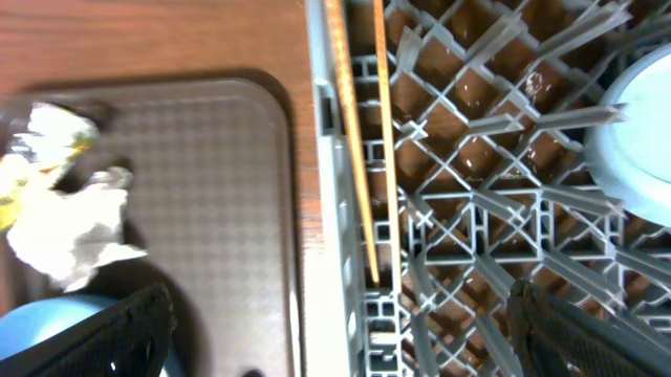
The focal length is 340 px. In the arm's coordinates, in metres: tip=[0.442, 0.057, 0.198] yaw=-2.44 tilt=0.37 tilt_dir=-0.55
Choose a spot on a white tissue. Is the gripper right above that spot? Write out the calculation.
White tissue: pixel (64, 236)
Where the gripper would land: (361, 215)
Error right in the picture: about -0.272 m
Error up in the picture: about -0.028 m
Picture right, in the arm's axes = (cos(yaw), sin(yaw)) = (cos(-2.44), sin(-2.44)) = (-0.764, -0.645)
Picture up, in the arm's axes = (-sin(yaw), cos(yaw)) = (0.645, -0.764)
Move = error right * picture right + error up * picture up = -0.272 * (-0.764, -0.645) + (-0.028) * (0.645, -0.764) = (0.190, 0.197) m
New position = tip + move = (0.442, 0.057) + (0.190, 0.197) = (0.632, 0.254) m
Distance to move = sqrt(0.190^2 + 0.197^2) = 0.274 m
Lined up (within 0.02 m)? 0.274 >= 0.02, so no
